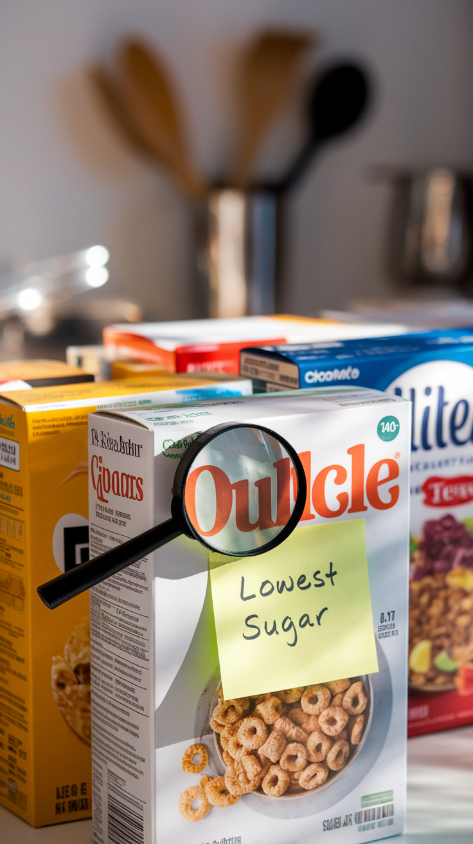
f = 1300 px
**Question:** I need to know which of pixel <164, 523> and the black spoon at <329, 114> is farther from the camera.
**Answer:** The black spoon at <329, 114>

**Question:** I need to know which of the yellow sticky note and the wooden spatula at <265, 89> is farther from the camera.
**Answer:** The wooden spatula

**Question:** I need to know which of the magnifying glass and the blurred metal pot at <236, 253> is farther from the camera.
**Answer:** The blurred metal pot

**Question:** Between the yellow sticky note at <294, 612> and pixel <207, 69>, what's the distance? Roughly is fine.
**Answer:** 1.1 m

**Question:** For the log: distance between the magnifying glass at <213, 503> and the black spoon at <329, 114>? Roughly is fine.
**Answer:** 1.1 m

